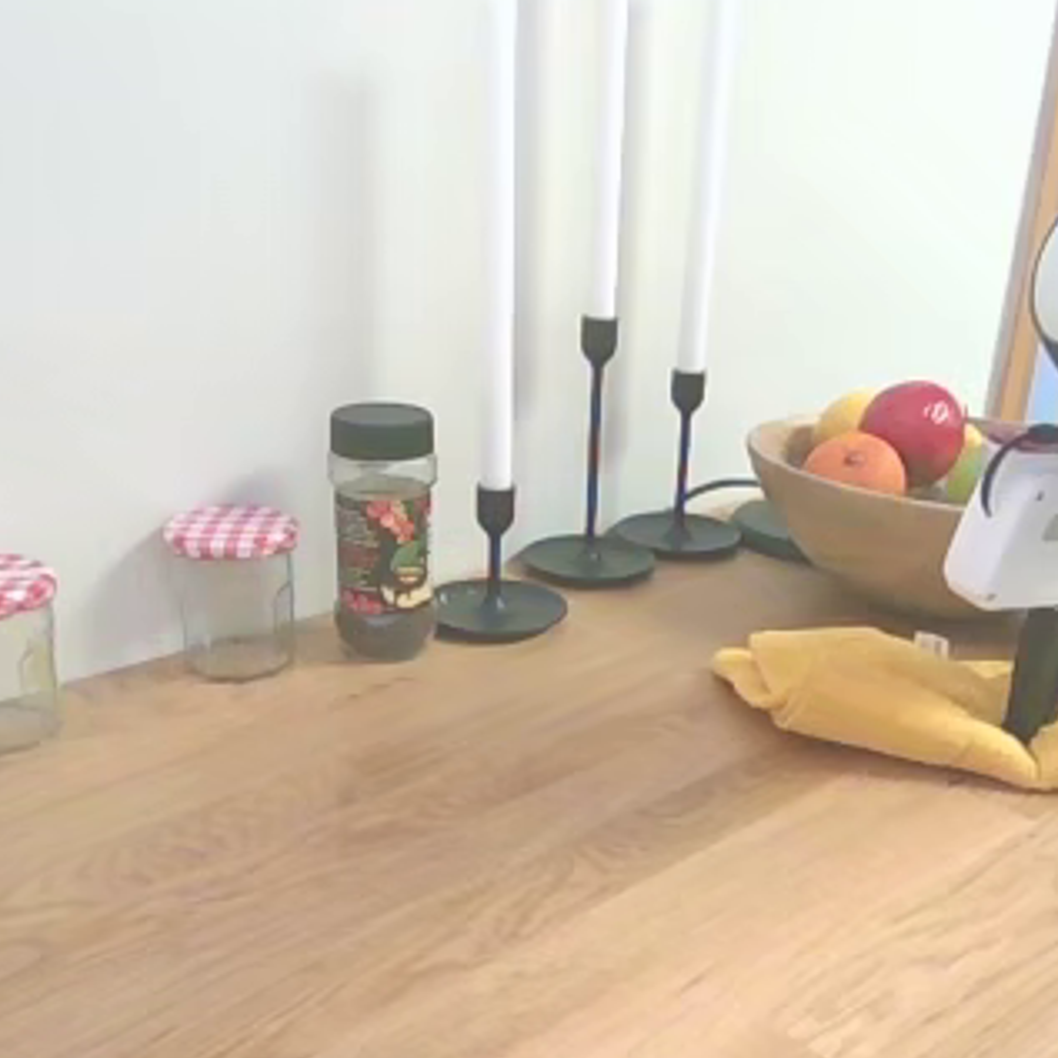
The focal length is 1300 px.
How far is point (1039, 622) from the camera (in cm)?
73.5
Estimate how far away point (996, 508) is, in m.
0.661
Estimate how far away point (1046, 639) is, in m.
0.734
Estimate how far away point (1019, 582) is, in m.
0.677
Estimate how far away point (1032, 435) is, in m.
0.650
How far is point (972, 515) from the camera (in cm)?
67.3
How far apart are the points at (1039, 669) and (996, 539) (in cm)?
11.8
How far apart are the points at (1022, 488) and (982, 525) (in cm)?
2.7
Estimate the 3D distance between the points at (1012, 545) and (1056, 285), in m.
0.146
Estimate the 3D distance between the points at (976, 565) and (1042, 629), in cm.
9.1
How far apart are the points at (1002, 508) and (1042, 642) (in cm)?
11.3
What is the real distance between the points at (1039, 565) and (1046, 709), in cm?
11.1
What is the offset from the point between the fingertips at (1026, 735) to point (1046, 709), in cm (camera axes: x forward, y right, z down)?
-2.4, 0.3, -1.6
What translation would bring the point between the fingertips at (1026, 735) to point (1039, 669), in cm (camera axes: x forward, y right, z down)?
-3.4, -0.4, -3.9
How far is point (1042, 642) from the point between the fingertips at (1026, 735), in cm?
6.8
